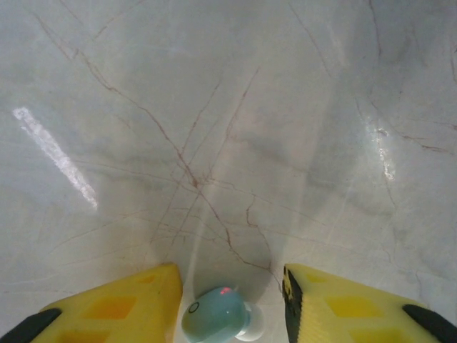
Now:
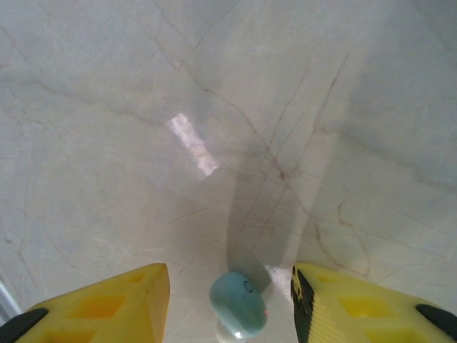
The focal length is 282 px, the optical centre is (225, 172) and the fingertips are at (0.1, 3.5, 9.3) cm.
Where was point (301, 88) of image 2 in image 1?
[215, 97]
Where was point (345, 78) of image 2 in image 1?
[255, 91]
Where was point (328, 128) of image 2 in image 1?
[239, 137]
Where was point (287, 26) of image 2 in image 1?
[202, 31]
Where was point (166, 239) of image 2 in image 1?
[54, 264]
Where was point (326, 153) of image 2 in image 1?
[237, 160]
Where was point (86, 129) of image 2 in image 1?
out of view
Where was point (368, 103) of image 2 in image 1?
[273, 115]
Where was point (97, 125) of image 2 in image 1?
out of view
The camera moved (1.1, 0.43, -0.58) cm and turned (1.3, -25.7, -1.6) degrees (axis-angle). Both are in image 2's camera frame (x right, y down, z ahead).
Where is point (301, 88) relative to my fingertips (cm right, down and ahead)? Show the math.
Match in image 1: (215, 97)
Lens distortion: small
Without the rotation = (215, 97) rotated by (-1.3, 25.7, 1.6) degrees = (351, 99)
Disparity in x = 351 - 301 = 50 px
Pixels from centre = 351 - 225 = 126 px
Depth = (focal length × move right - pixels from centre × move ahead) / disparity = (282 × 1.1 - 126 × (-0.58)) / 50 = (310.2 - (-73.08)) / 50 = 383.28 / 50 = 7.7 cm
Right of the camera = (x - centre x) × depth / focal length = (301 - 225) × 7.7 / 282 = 2.1 cm
Down from the camera = (y - centre y) × depth / focal length = (88 - 172) × 7.7 / 282 = -2.3 cm
Offset = (right, down, depth) - fingertips = (2.1, -2.3, 7.7) - (0.1, 3.5, 9.3) = (2.0, -5.8, -1.6) cm
If I closed now, would that point be between the fingertips? no
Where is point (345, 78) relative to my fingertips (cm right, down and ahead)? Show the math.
Match in image 1: (255, 91)
Lens distortion: small
Without the rotation = (255, 91) rotated by (-1.3, 25.7, 1.6) degrees = (402, 88)
Disparity in x = 402 - 345 = 57 px
Pixels from centre = 402 - 225 = 177 px
Depth = (focal length × move right - pixels from centre × move ahead) / disparity = (282 × 1.1 - 177 × (-0.58)) / 57 = (310.2 - (-102.66)) / 57 = 412.86 / 57 = 7.2 cm
Right of the camera = (x - centre x) × depth / focal length = (345 - 225) × 7.2 / 282 = 3.1 cm
Down from the camera = (y - centre y) × depth / focal length = (78 - 172) × 7.2 / 282 = -2.4 cm
Offset = (right, down, depth) - fingertips = (3.1, -2.4, 7.2) - (0.1, 3.5, 9.3) = (3.0, -5.9, -2.1) cm
If I closed now, would that point be between the fingertips? no
